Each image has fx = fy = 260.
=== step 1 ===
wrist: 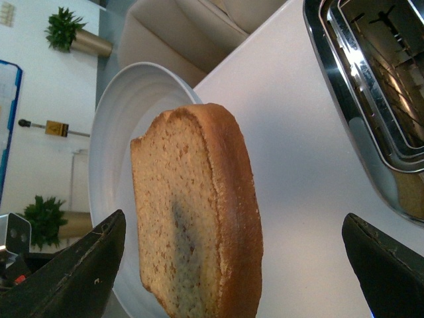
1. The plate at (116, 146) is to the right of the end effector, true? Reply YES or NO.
NO
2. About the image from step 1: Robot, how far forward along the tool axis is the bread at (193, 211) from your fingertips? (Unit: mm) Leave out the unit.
13
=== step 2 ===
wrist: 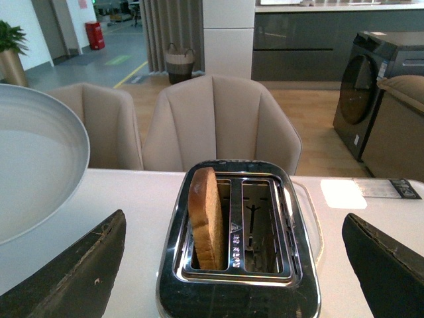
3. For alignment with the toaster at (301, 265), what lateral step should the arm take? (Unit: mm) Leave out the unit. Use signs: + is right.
79
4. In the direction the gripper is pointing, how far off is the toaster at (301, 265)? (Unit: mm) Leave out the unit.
94
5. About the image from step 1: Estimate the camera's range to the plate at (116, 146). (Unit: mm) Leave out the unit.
271
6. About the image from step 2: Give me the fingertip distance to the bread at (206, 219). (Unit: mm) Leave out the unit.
172
